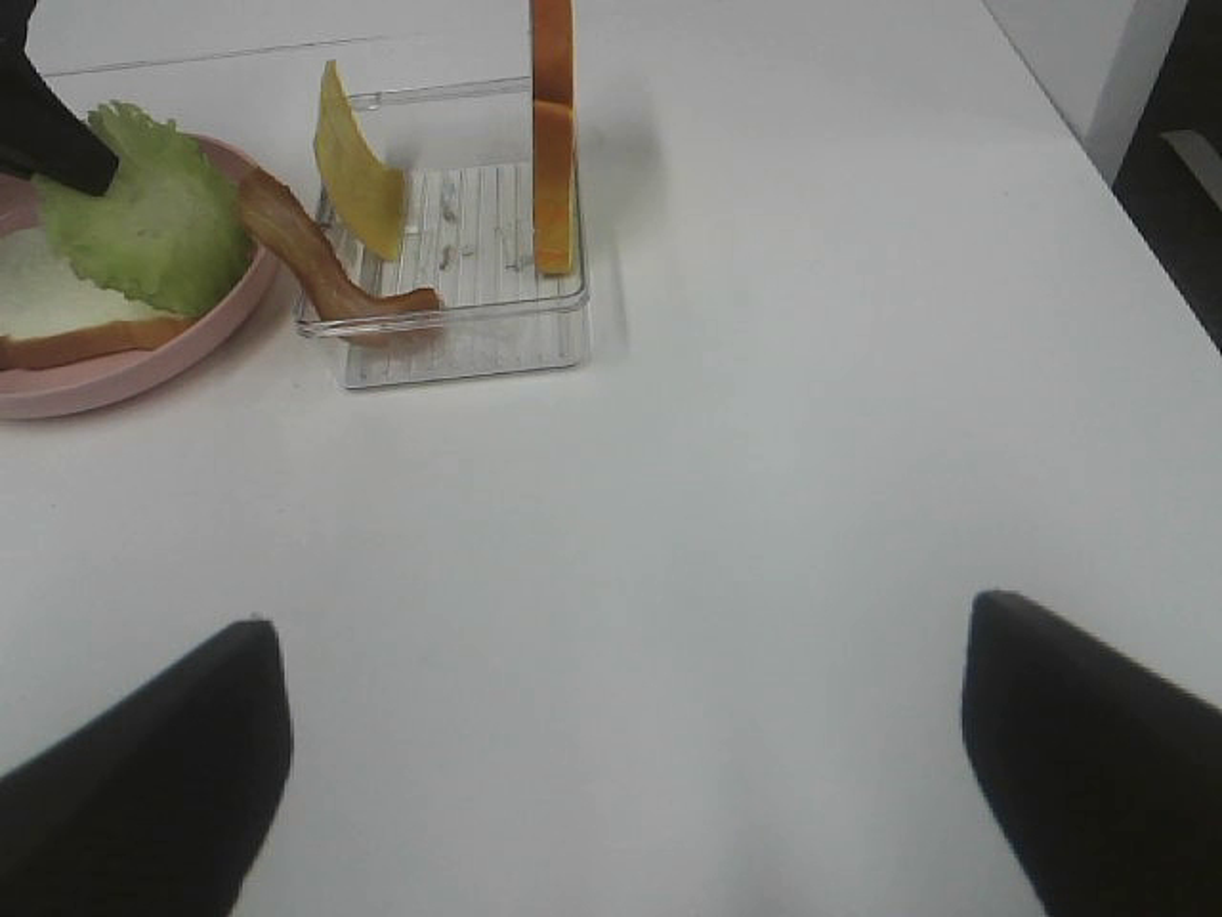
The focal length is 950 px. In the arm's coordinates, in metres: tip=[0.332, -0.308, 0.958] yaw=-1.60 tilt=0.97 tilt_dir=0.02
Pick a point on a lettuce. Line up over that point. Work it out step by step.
Lettuce: at (163, 239)
Spot straight below the gripper: below the image
Offset right in the image ≈ -0.225 m
Offset up in the image ≈ 0.298 m
Image right, in the arm's axes = (cos(yaw), sin(yaw)) = (cos(-1.60), sin(-1.60)) = (-0.029, -1.000)
Image up, in the arm's axes = (-sin(yaw), cos(yaw)) = (1.000, -0.029)
Move = offset right × image right + offset up × image up = -0.225 × (-0.029, -1.000) + 0.298 × (1.000, -0.029) = (0.305, 0.216) m
New position = tip + move = (0.332, -0.308) + (0.305, 0.216) = (0.637, -0.092) m
Distance to move = √(0.305² + 0.216²) = 0.374 m
Lined up before moving (within 0.02 m)? 0.374 ≥ 0.02, so no
